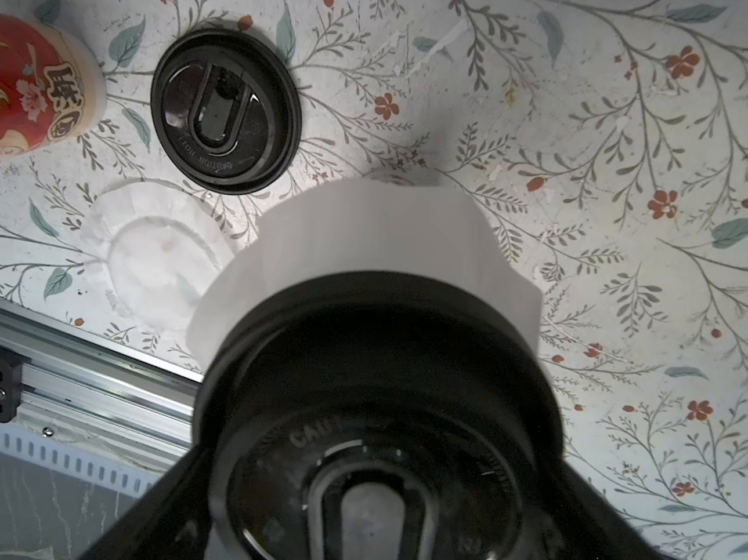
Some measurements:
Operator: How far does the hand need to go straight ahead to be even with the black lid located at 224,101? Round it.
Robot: Roughly 7 in ahead of the tips.
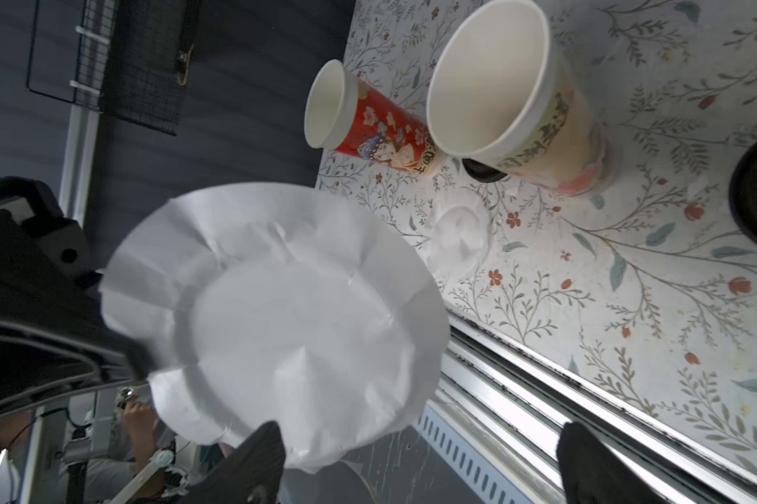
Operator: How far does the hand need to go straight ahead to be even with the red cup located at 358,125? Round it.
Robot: Roughly 12 in ahead of the tips.
